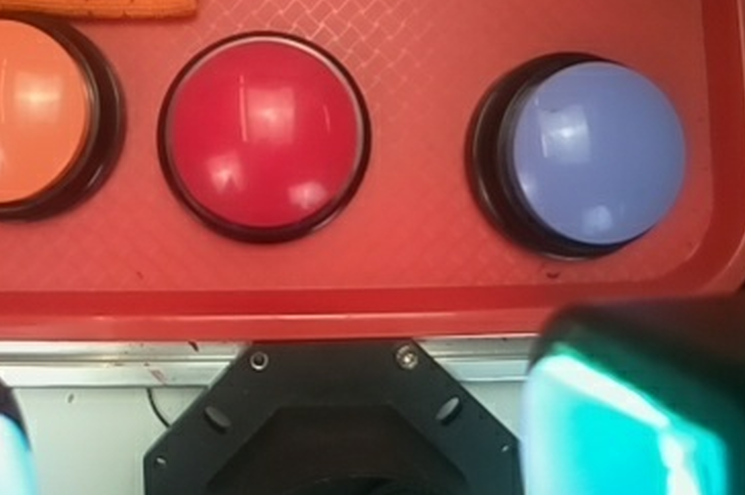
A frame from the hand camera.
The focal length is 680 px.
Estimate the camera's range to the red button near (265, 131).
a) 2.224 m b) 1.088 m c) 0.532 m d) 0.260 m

d) 0.260 m

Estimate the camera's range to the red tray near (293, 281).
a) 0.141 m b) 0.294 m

b) 0.294 m

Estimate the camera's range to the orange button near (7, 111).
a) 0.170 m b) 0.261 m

b) 0.261 m

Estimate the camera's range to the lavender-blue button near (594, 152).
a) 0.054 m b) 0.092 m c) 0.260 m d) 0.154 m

c) 0.260 m

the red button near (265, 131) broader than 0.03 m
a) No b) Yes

b) Yes

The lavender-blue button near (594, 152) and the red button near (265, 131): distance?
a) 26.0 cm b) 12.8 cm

b) 12.8 cm

